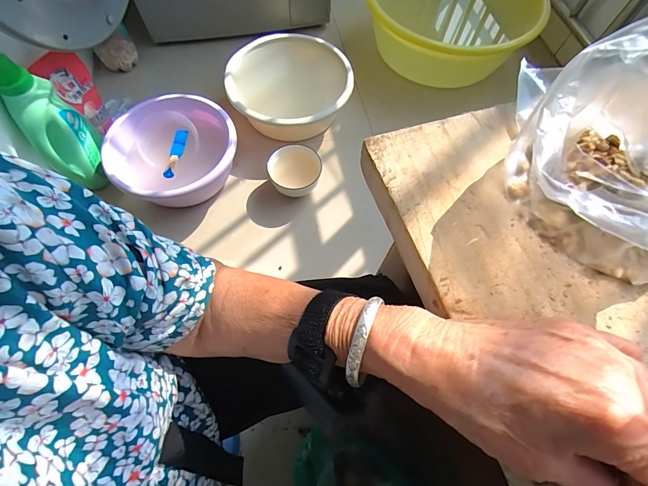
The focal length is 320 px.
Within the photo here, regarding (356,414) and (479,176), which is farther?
(356,414)

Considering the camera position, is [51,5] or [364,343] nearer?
[364,343]

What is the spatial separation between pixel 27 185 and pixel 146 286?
3.28 inches

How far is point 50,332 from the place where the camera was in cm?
17.4

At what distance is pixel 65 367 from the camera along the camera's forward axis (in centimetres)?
18.4

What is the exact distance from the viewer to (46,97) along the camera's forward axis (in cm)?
65.0

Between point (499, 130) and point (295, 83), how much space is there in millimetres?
763

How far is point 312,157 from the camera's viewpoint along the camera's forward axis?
80.5 centimetres

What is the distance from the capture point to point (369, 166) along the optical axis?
0.257 meters

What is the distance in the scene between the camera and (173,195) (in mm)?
700

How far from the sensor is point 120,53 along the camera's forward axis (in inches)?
37.51

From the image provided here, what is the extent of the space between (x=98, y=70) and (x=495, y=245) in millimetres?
1327

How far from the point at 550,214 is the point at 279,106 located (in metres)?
0.856

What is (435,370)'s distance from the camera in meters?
0.159

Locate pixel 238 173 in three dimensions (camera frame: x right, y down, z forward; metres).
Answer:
(-0.239, -0.193, 0.893)

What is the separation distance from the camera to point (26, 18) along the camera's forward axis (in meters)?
0.608

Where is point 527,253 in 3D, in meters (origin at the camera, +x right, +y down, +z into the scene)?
(0.141, 0.007, 0.222)

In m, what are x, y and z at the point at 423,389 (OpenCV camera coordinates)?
(0.050, 0.074, 0.161)

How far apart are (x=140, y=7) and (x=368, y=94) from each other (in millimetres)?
944

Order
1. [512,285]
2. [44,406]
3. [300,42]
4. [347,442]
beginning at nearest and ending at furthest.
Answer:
[44,406] < [512,285] < [347,442] < [300,42]

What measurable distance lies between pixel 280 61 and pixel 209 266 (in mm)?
804

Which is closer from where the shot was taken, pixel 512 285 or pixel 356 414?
pixel 512 285

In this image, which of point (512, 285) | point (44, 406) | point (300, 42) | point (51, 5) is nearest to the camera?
point (44, 406)
